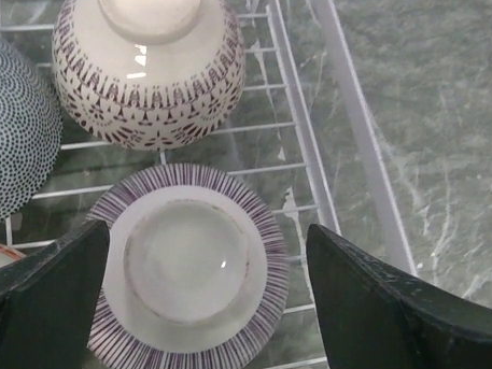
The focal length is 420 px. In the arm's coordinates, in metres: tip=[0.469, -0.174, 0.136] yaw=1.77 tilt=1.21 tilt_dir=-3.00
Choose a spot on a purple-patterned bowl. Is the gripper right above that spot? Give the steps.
Purple-patterned bowl: at (193, 297)
Going straight down, the gripper lands at: (207, 243)
Error right in the image ≈ -0.005 m
Error up in the image ≈ -0.020 m
Image right, in the arm's axes = (cos(yaw), sin(yaw)) = (cos(1.77), sin(1.77)) = (-0.198, 0.980)
Image up, in the arm's axes = (-sin(yaw), cos(yaw)) = (-0.980, -0.198)
Move = error right × image right + error up × image up = -0.005 × (-0.198, 0.980) + (-0.020) × (-0.980, -0.198) = (0.021, -0.001) m
New position = tip + move = (0.469, -0.174) + (0.021, -0.001) = (0.490, -0.175) m
Length of the move = √(0.021² + (-0.001)²) = 0.021 m
Lined up (within 0.02 m)? 0.021 ≥ 0.02, so no
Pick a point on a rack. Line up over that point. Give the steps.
Rack: at (85, 170)
Going straight down, the gripper lands at: (207, 243)
Error right in the image ≈ -0.068 m
Error up in the image ≈ 0.066 m
Image right, in the arm's axes = (cos(yaw), sin(yaw)) = (cos(1.77), sin(1.77)) = (-0.198, 0.980)
Image up, in the arm's axes = (-sin(yaw), cos(yaw)) = (-0.980, -0.198)
Move = error right × image right + error up × image up = -0.068 × (-0.198, 0.980) + 0.066 × (-0.980, -0.198) = (-0.051, -0.080) m
New position = tip + move = (0.469, -0.174) + (-0.051, -0.080) = (0.418, -0.254) m
Length of the move = √((-0.051)² + (-0.080)²) = 0.095 m
Lined up before moving (within 0.02 m)? 0.095 ≥ 0.02, so no
